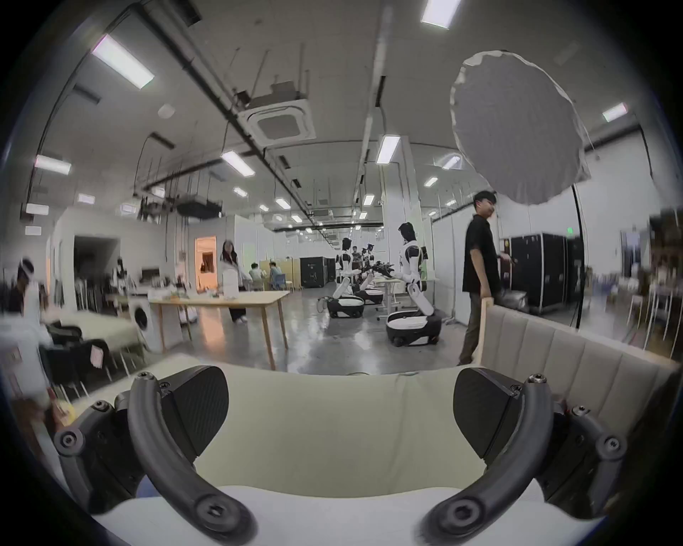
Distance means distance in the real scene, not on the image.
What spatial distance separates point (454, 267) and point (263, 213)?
750.0 centimetres

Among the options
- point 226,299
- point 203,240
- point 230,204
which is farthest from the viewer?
point 230,204

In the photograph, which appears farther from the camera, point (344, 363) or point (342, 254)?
point (342, 254)

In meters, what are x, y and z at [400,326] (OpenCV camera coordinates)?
(0.718, 0.645, 2.339)

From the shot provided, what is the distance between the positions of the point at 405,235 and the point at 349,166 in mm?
5816

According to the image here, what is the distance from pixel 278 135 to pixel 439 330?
3.786 meters

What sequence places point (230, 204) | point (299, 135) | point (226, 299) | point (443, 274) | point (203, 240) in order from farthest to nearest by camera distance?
point (230, 204) > point (203, 240) > point (443, 274) > point (299, 135) > point (226, 299)

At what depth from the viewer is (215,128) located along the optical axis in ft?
12.005

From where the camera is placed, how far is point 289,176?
7.670 meters

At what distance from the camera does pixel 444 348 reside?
2156 millimetres

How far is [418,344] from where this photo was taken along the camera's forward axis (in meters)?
2.305

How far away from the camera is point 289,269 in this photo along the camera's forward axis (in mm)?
7531

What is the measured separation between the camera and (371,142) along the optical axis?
5.704 m

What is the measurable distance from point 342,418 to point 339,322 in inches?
118.51

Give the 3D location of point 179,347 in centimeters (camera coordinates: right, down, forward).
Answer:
(-226.4, 104.5, 210.0)

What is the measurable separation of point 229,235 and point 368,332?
6.151m

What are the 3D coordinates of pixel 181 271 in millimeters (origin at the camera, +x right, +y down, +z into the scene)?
(-6023, -81, 6068)

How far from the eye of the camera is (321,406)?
2.418 feet

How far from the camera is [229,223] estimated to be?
256.60 inches

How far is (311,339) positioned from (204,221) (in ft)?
21.805

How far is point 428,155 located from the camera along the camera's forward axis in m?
6.033

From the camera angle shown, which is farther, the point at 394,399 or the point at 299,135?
the point at 299,135

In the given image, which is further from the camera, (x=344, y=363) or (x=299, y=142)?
(x=299, y=142)
